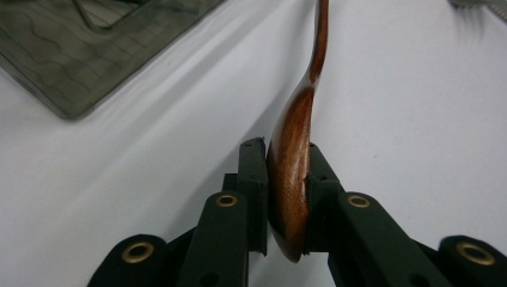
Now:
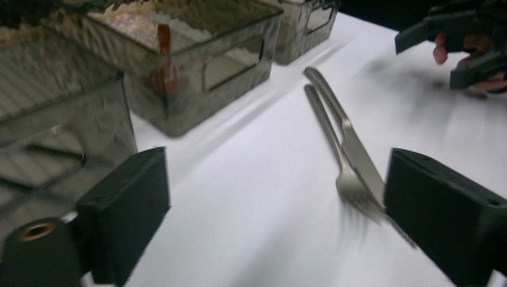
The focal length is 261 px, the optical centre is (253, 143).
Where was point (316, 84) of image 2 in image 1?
out of view
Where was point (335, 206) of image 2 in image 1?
[447, 11]
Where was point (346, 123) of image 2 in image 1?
out of view
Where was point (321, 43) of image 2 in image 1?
out of view
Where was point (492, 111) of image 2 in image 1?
out of view
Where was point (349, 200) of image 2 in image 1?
[463, 3]
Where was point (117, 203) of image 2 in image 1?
on the gripper
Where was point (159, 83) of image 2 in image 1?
out of view
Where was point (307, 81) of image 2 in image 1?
out of view
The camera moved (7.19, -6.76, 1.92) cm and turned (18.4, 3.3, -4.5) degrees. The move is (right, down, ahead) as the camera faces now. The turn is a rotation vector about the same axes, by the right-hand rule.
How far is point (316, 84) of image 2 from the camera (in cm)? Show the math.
In image 1: out of view, so can't triangulate
Depth by eye ≈ 30.7 cm
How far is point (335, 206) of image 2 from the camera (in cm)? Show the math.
In image 1: (447, 11)
Lens distortion: small
Without the rotation = (447, 11) rotated by (-18.4, -3.3, 4.5) degrees = (414, 120)
Parallax in y = 120 - 206 = -86 px
Pixels from centre = 120 - 143 = -23 px
Depth = (focal length * move down - pixels from centre * move ahead) / parallax = (261 * (-6.76) - (-23) * 1.92) / (-86) = (-1764.36 - (-44.16)) / (-86) = -1720.2 / (-86) = 20.0 cm
